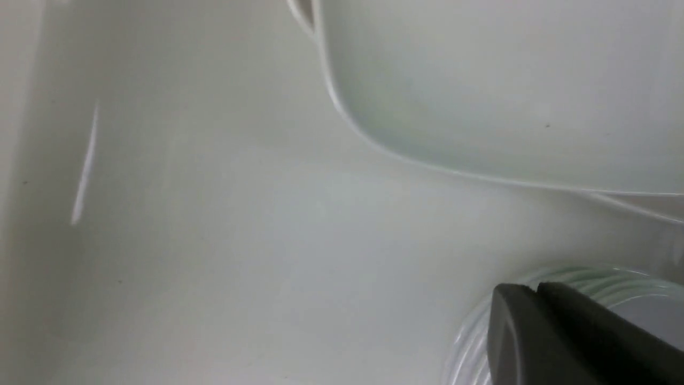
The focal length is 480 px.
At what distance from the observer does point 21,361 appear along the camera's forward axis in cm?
19.5

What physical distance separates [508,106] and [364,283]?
0.322 feet

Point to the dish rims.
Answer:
[588,276]

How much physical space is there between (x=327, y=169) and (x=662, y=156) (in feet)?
0.474

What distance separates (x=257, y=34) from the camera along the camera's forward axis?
0.640 feet

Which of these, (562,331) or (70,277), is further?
(70,277)

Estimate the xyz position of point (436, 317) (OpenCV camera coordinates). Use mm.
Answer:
(43, 56, 228)

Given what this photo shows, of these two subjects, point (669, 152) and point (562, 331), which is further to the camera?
point (669, 152)

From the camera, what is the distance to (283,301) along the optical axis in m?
0.212

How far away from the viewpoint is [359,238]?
21.5 centimetres

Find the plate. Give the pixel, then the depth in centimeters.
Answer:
(507, 91), 19.6 centimeters

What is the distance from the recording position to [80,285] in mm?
195

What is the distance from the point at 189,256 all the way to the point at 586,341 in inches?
6.12

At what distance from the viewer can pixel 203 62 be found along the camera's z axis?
0.631 ft

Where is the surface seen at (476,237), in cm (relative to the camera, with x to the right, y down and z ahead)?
(6.2, 1.8, 22.6)

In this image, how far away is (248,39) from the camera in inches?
7.66

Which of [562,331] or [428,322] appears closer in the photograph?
[562,331]

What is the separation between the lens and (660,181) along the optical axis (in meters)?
0.211

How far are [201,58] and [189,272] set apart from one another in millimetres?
88
